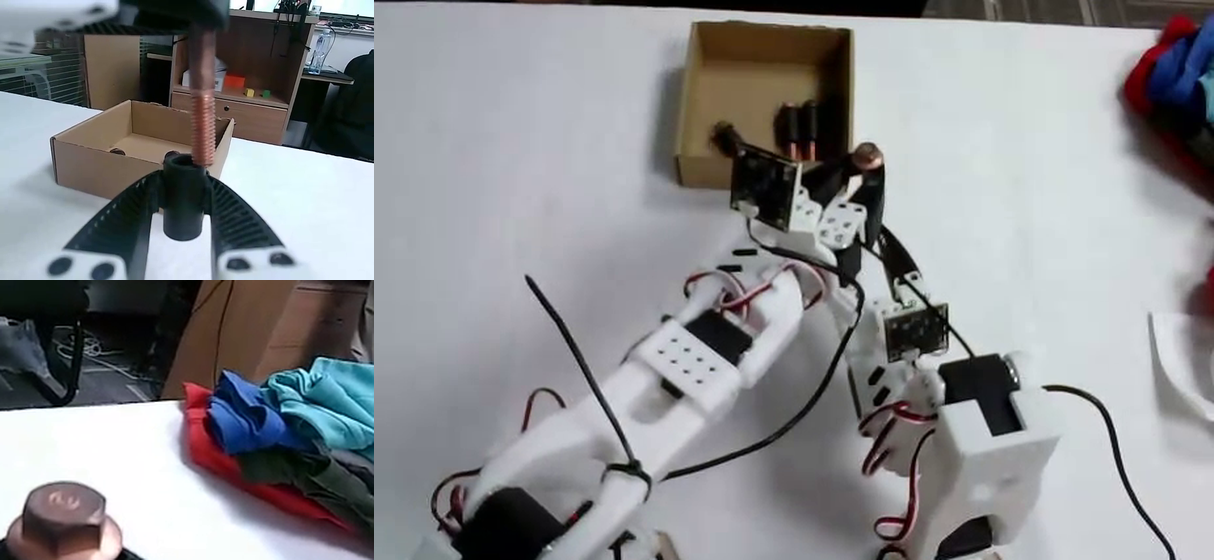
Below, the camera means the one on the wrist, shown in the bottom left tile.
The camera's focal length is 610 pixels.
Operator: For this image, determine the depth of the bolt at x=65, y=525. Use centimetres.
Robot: 11.5
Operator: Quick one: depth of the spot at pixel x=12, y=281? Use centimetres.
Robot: 177.4
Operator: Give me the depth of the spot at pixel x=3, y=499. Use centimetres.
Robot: 37.9
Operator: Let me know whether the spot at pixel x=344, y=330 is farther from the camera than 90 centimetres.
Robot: yes
